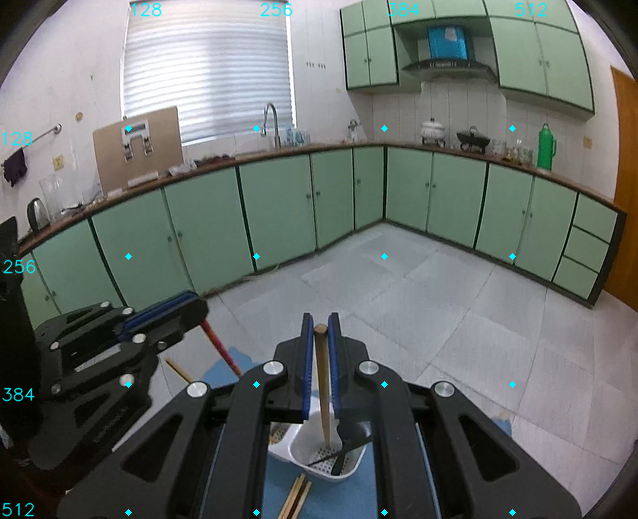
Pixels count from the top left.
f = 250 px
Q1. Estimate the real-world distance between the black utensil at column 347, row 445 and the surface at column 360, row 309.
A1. 1.12 meters

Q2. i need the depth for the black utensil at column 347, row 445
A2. 0.20 meters

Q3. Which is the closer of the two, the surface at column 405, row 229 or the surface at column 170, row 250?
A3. the surface at column 170, row 250

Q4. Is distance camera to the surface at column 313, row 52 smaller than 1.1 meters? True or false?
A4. false

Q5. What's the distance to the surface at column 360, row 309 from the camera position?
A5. 1.30 meters

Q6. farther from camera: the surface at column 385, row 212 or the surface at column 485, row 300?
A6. the surface at column 385, row 212

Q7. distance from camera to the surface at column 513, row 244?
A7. 1.39 meters

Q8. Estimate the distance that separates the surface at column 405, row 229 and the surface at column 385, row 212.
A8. 0.26 meters

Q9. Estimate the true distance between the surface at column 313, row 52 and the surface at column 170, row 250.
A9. 2.13 meters

